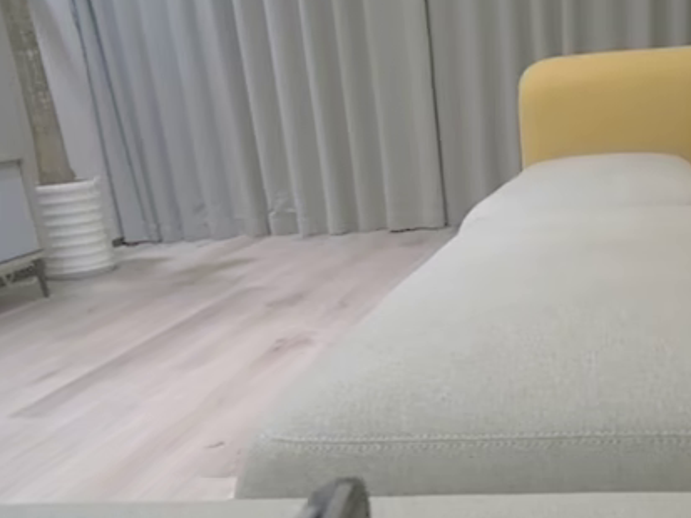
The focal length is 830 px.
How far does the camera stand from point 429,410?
69.9 cm

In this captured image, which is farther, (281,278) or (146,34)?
(146,34)

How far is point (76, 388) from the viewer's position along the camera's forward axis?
214.2cm

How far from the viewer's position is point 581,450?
0.622 m

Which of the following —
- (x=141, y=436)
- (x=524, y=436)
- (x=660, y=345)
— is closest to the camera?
(x=524, y=436)

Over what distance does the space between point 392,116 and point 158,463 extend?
270.0 centimetres

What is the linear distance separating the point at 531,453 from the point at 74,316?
257.3 centimetres

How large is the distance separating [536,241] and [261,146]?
3077 mm

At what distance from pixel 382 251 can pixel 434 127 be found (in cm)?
74.9

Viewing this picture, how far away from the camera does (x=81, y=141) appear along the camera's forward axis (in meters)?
4.297

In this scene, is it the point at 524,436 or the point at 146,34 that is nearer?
the point at 524,436

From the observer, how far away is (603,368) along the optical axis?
70.0 cm

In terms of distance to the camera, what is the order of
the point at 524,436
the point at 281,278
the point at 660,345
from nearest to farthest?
the point at 524,436 → the point at 660,345 → the point at 281,278

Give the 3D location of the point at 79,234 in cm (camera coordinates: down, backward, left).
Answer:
(-7.2, -369.3, 104.4)

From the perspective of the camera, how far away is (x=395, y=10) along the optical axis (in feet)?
12.869

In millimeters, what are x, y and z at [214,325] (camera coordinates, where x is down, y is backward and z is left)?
(205, -2613, 382)

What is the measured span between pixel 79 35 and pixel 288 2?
1.016 meters

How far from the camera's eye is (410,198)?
4066 millimetres

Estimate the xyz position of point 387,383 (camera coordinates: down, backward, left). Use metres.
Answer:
(0.111, -0.751, -0.036)

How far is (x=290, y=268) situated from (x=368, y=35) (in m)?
1.219

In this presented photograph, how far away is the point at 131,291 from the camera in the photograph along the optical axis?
331.3cm

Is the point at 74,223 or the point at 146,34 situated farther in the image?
the point at 146,34

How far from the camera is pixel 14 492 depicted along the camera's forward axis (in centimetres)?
154.7
